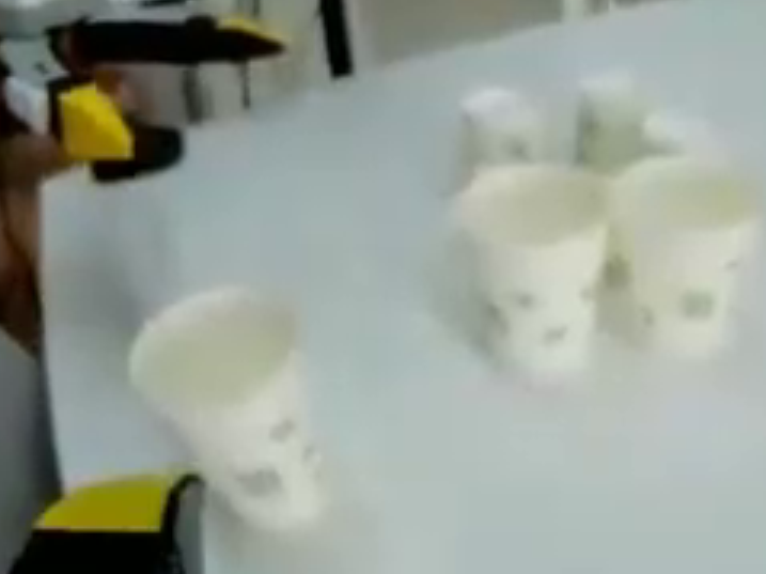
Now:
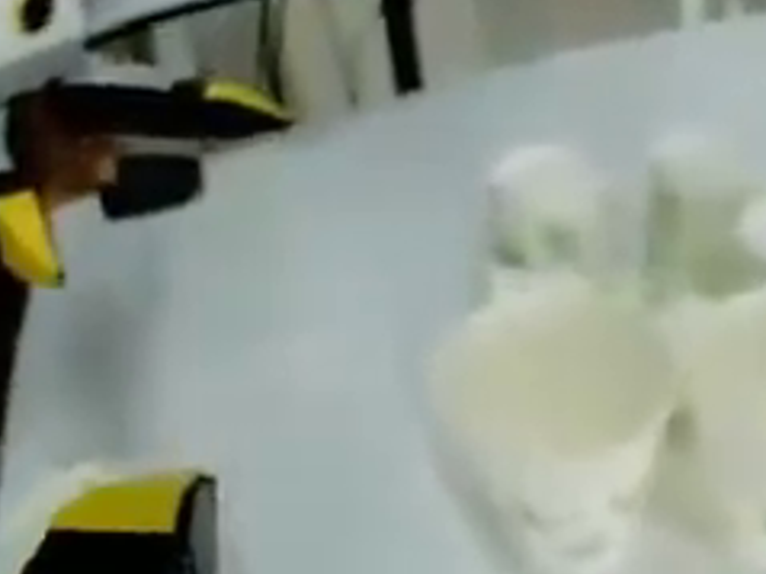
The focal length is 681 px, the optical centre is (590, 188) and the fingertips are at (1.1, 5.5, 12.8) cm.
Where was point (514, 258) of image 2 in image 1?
[485, 158]
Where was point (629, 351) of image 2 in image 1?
[583, 196]
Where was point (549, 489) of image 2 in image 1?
[538, 277]
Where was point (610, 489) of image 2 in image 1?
[577, 283]
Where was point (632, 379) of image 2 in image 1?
[585, 211]
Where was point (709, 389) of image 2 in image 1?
[637, 235]
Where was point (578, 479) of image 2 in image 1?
[557, 268]
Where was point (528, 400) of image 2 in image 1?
[520, 223]
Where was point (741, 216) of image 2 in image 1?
[650, 124]
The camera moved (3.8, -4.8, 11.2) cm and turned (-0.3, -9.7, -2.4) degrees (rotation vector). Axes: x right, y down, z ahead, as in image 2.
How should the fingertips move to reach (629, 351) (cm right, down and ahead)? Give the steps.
In image 1: (583, 196)
Lens distortion: small
Corrected for the turn = (583, 196) rotated by (0.3, 9.7, 2.4) degrees = (699, 195)
Disparity in y = 195 - 351 = -156 px
Pixels from centre = 195 - 188 = 7 px
Depth = (focal length · move down - pixels from centre · move ahead) / disparity = (681 · (-4.8) - 7 · 11.2) / (-156) = (-3268.8 - 78.4) / (-156) = -3347.2 / (-156) = 21.5 cm
Right of the camera = (x - centre x) · depth / focal length = (629 - 590) · 21.5 / 681 = 1.2 cm
Down from the camera = (y - centre y) · depth / focal length = (351 - 188) · 21.5 / 681 = 5.1 cm
From the fingertips = (right, down, depth) - fingertips = (1.2, 5.1, 21.5) - (1.1, 5.5, 12.8) = (0.1, -0.4, 8.7) cm
Between the fingers? no
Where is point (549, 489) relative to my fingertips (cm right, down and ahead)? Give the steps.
In image 1: (538, 277)
Lens distortion: too large to triangulate
Estimated depth ≈ 17.9 cm
Right of the camera ≈ -1.2 cm
Down from the camera ≈ 8.5 cm
From the fingertips = (right, down, depth) - fingertips = (-1.2, 8.5, 17.9) - (1.1, 5.5, 12.8) = (-2.3, 3.0, 5.1) cm
Between the fingers? no
